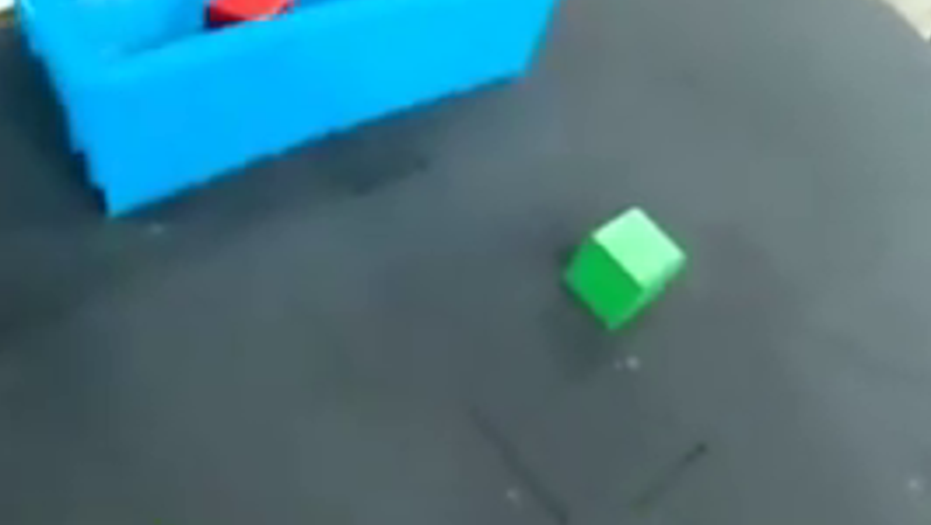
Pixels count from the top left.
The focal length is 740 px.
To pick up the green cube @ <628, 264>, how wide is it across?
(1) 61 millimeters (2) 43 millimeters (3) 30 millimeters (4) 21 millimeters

2

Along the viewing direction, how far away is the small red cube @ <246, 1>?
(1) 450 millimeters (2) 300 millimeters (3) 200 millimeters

2

